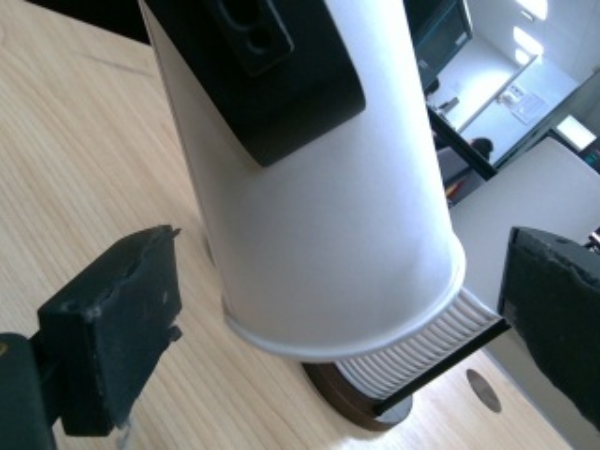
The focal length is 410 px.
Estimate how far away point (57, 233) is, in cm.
21.6
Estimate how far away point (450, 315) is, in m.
0.235
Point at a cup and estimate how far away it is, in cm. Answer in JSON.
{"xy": [323, 188], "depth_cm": 7.6}
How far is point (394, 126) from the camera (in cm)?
7.8
